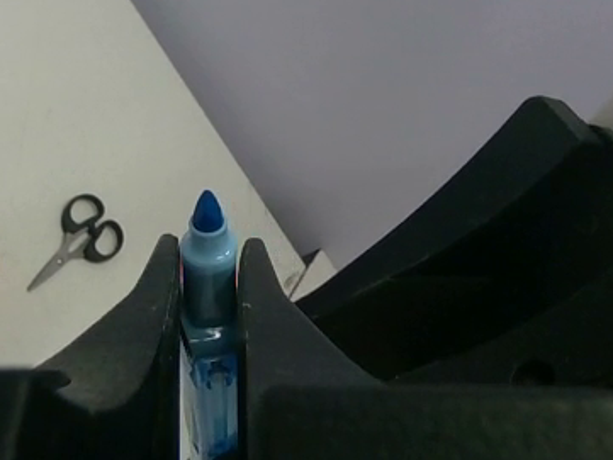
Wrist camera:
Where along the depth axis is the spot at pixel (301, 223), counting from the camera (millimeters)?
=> Roughly 857 mm.
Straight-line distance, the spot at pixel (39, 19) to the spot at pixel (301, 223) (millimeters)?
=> Best guess: 405 mm.
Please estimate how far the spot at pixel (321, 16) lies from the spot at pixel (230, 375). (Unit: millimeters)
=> About 676 mm.
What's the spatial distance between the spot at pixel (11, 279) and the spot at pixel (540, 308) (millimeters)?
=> Roughly 383 mm.
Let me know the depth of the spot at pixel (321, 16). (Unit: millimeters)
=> 754 mm, roughly.
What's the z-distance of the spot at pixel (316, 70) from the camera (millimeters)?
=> 778 mm.
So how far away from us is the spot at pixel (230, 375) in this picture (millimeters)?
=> 139 mm.
